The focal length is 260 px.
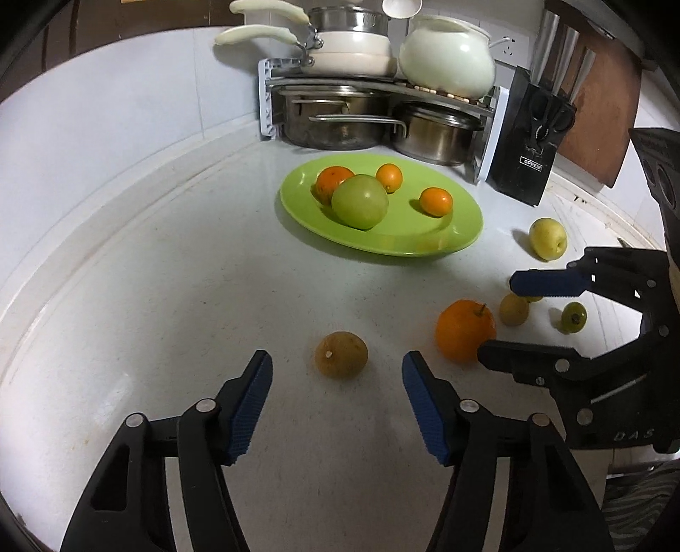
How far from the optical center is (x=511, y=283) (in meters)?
0.149

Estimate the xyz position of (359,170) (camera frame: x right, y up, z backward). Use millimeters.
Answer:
(30, 153, -321)

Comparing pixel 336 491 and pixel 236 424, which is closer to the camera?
pixel 236 424

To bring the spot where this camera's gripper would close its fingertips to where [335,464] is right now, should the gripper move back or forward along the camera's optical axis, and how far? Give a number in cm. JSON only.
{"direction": "back", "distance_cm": 1.8}

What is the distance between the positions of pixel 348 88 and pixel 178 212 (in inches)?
11.77

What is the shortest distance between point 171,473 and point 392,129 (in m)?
0.527

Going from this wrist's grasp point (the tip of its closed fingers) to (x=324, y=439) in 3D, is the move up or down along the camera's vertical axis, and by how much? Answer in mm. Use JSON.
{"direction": "down", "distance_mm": 47}

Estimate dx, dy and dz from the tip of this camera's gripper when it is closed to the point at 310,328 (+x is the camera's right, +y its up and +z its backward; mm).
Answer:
(-18, 7, -39)

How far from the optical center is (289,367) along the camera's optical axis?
0.150m

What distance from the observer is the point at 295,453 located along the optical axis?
0.116 m

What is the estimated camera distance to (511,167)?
1.033ft

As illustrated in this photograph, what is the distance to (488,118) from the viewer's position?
0.320m

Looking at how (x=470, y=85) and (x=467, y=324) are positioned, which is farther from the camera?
(x=470, y=85)

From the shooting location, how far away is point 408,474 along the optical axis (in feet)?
0.356

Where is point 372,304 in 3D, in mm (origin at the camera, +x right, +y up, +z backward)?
(25, -13, -185)

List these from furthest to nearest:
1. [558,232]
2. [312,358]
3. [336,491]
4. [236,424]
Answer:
[558,232] > [312,358] > [336,491] > [236,424]

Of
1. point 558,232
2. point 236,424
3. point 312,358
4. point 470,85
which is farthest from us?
point 470,85

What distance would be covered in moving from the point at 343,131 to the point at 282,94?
0.124 m

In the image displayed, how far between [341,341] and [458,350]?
6.9 cm

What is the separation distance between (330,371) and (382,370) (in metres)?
0.036

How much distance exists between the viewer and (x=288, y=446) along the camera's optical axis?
0.388 ft

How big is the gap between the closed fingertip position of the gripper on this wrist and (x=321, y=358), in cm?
1.0

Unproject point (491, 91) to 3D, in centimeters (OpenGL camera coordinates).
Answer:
(24.8, 31.3, -27.4)

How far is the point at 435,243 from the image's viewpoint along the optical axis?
0.212 meters

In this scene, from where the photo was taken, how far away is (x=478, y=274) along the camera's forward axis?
0.693 feet

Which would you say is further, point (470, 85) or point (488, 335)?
point (470, 85)

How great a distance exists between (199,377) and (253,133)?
17.53 inches
